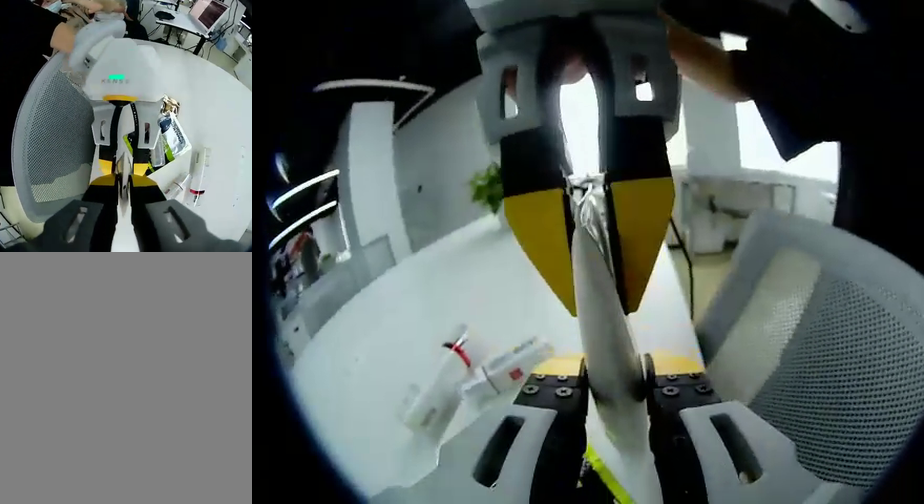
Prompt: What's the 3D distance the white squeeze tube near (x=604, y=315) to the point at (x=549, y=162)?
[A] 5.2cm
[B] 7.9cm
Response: A

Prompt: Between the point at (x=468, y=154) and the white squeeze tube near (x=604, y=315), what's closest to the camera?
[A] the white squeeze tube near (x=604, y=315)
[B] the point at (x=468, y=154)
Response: A

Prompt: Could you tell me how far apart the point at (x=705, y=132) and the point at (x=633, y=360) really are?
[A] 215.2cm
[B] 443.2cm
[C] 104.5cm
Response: A

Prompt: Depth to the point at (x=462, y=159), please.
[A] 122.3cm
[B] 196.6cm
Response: B

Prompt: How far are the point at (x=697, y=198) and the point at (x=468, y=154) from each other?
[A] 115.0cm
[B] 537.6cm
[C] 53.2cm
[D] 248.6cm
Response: D

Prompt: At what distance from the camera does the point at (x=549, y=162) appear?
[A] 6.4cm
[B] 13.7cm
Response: A

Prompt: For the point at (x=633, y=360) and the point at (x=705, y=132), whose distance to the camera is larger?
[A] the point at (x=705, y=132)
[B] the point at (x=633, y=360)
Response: A

